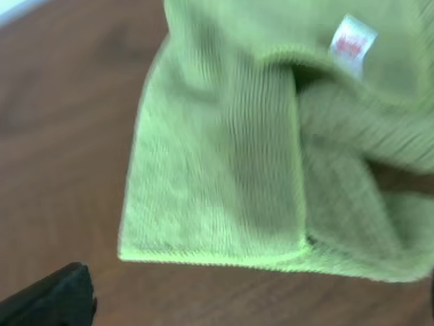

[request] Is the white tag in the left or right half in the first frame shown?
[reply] Right.
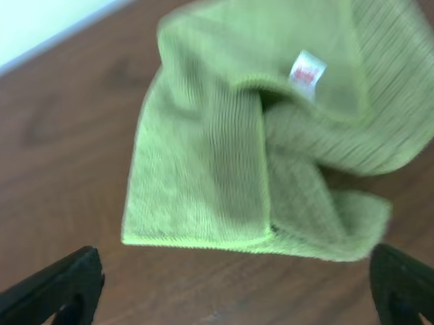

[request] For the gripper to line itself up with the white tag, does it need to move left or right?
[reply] Right.
